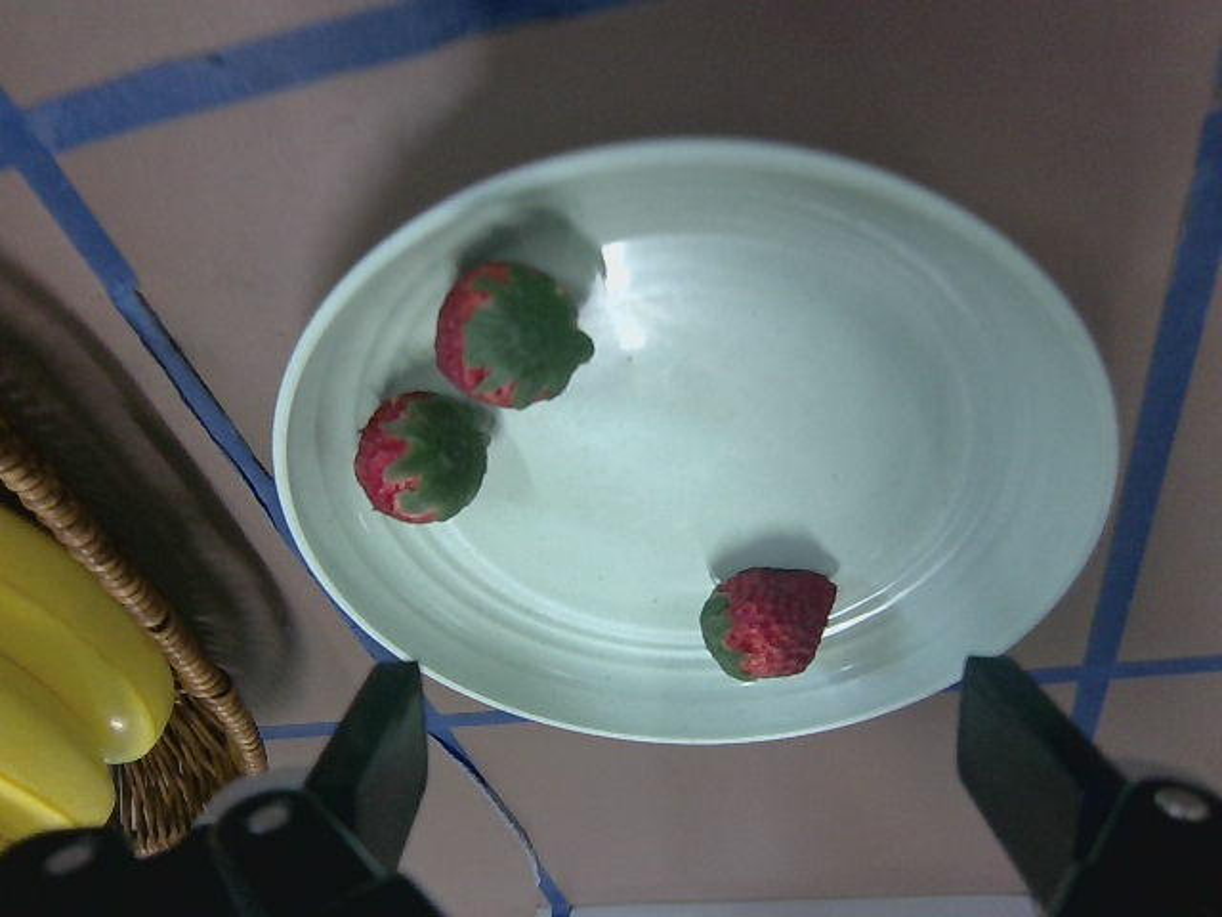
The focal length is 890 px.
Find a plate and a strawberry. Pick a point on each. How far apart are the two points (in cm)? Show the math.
Plate: pixel (837, 383), depth ~ 20.6 cm
Strawberry: pixel (510, 342), depth ~ 17.6 cm
Difference in the image plane ~ 7.2 cm
Depth difference = 20.6 - 17.6 = 3.0 cm
Straight-line distance = sqrt(difference in the image plane**2 + depth difference**2) = sqrt(7.2**2 + 3.0**2) = 7.8 cm
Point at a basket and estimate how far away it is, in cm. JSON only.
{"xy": [210, 744], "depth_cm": 31.4}
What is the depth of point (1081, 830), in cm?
10.5
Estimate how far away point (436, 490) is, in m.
0.206
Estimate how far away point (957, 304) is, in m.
0.182
